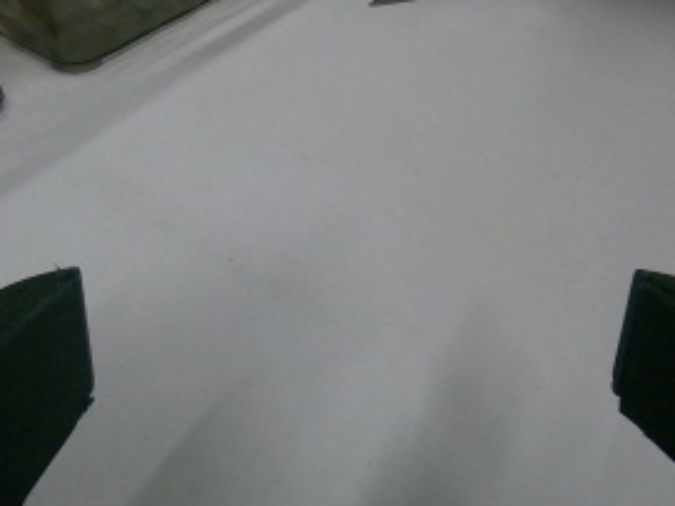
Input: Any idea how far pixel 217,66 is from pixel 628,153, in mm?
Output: 169 millimetres
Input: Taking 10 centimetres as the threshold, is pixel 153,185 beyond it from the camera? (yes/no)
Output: Yes
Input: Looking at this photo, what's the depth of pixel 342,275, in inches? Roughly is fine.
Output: 6 inches
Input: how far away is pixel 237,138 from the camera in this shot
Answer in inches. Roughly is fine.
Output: 7 inches
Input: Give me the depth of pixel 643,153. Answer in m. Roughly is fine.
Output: 0.22 metres
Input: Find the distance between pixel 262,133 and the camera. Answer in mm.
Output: 193 millimetres
